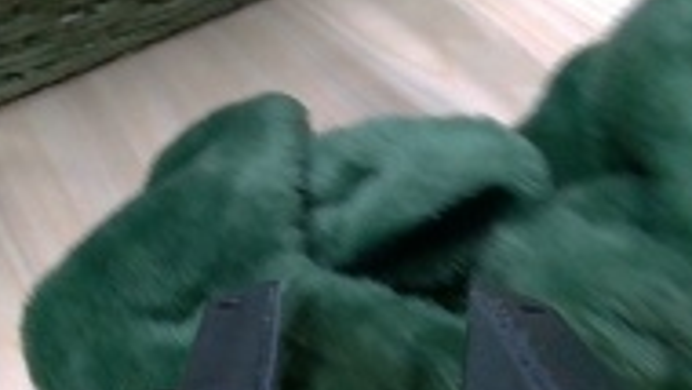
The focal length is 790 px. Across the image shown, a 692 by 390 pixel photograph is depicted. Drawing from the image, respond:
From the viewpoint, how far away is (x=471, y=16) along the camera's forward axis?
0.302 metres

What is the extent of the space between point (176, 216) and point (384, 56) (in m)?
0.151

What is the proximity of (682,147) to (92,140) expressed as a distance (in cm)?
19.9

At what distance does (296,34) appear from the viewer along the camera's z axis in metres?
0.309

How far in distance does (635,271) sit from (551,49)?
15.5cm

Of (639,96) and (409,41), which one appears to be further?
(409,41)

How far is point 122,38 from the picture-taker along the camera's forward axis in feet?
1.001

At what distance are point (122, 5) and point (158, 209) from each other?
161 mm

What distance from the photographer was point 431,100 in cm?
27.2

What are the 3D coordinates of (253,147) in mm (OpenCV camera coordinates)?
(-20, -10, 168)

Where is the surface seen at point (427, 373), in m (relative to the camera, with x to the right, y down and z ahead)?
(0.015, 0.032, 0.142)

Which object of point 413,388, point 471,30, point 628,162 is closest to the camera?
point 413,388

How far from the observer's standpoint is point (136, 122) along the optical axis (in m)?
0.283

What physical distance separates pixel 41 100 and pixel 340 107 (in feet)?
0.382

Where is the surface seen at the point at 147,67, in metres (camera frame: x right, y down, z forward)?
(-0.076, -0.048, 0.306)

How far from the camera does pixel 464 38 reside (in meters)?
0.294

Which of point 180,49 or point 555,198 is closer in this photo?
point 555,198

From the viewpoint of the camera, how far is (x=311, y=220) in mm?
158

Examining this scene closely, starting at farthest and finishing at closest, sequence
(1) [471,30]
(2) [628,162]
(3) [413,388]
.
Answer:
1. (1) [471,30]
2. (2) [628,162]
3. (3) [413,388]

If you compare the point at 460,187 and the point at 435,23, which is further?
the point at 435,23

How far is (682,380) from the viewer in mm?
138

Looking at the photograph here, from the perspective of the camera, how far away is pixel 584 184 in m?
0.165
